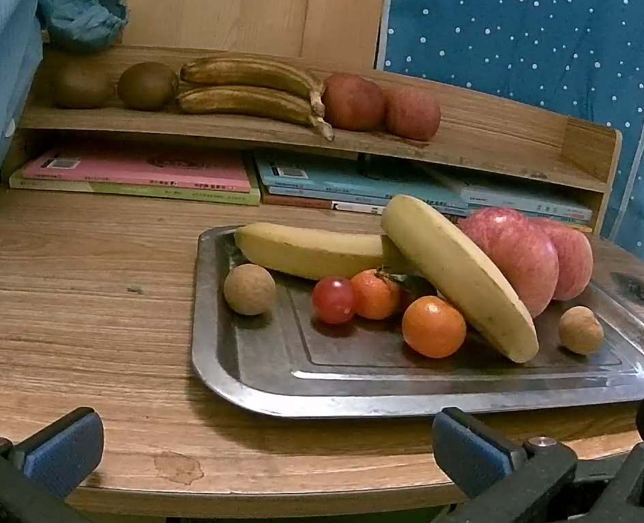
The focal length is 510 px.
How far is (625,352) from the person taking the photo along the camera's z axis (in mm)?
290

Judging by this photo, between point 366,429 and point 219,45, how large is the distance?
0.487 metres

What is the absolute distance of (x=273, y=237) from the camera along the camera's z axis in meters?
0.306

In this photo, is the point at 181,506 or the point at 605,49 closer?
the point at 181,506

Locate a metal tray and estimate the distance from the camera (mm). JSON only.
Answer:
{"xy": [249, 393], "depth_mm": 179}

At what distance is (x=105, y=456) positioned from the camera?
15.0cm

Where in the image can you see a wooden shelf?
[501, 147]

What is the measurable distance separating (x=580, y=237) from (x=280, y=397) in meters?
0.263

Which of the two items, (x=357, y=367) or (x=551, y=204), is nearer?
(x=357, y=367)

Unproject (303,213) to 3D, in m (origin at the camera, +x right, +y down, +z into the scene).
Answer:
(-0.016, -0.042, 0.454)

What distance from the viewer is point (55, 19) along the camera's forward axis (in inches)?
16.24

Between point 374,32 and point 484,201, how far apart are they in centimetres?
23.4

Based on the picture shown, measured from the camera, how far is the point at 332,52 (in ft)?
1.843

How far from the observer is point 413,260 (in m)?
0.279

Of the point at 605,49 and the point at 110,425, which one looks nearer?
the point at 110,425

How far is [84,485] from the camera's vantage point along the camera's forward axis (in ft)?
0.443

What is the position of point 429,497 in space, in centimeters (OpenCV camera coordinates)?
(4.0, 8.4, 16.7)

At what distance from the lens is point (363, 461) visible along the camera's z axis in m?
0.173

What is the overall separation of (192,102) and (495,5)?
1.344ft

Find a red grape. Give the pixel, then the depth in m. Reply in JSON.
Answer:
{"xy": [334, 301], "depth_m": 0.259}
